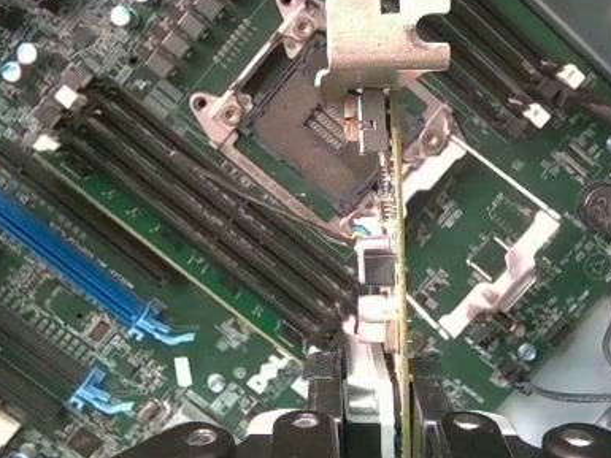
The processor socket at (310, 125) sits 26.1cm from the camera.
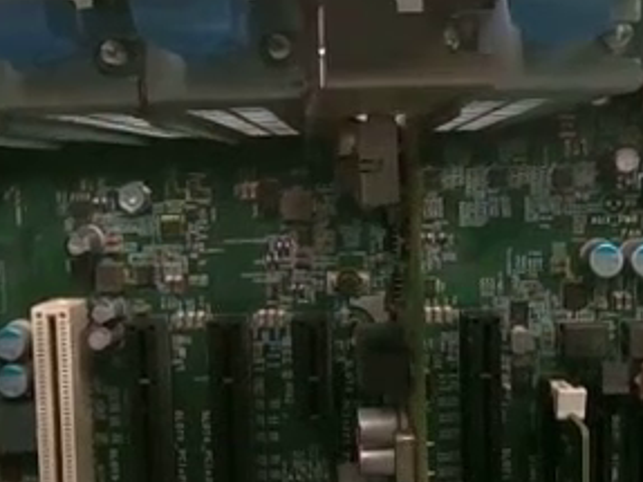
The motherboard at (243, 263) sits 22.0cm from the camera.
